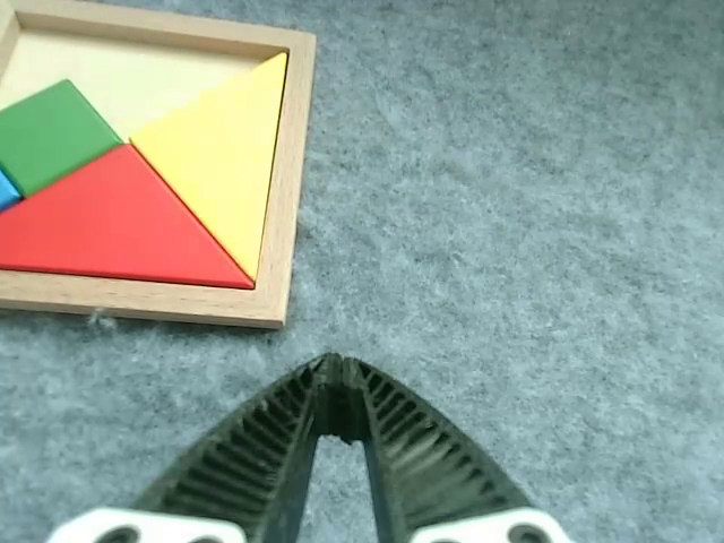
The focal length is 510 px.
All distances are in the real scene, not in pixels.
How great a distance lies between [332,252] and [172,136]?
6.8 centimetres

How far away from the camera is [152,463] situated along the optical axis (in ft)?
0.477

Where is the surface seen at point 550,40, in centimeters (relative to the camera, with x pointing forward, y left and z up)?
(23.8, -8.1, 10.8)

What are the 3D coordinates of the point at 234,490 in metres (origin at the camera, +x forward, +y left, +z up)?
(0.082, 0.023, -0.035)

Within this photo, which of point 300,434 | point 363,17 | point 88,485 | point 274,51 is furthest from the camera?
point 363,17

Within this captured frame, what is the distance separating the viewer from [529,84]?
22.5cm

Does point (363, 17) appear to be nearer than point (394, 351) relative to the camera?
No

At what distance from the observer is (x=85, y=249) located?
15.7cm

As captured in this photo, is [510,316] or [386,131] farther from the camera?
[386,131]

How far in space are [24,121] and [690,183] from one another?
25.4cm

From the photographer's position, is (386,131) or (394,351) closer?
(394,351)

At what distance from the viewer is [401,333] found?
6.73 inches

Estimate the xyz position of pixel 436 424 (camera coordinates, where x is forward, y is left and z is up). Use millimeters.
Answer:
(99, -12, -29)

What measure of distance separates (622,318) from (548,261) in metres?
0.033

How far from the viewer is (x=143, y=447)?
0.146 metres

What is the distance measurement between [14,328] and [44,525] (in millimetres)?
58

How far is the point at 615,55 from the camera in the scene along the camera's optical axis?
0.787 feet

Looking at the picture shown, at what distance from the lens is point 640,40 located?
0.810 ft

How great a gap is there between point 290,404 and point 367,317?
0.220 ft

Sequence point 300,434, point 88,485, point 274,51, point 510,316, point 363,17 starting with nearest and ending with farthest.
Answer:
1. point 300,434
2. point 88,485
3. point 510,316
4. point 274,51
5. point 363,17

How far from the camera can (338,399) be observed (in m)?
0.115

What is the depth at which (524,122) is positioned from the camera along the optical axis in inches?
8.47

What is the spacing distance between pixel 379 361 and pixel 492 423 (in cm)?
4.1
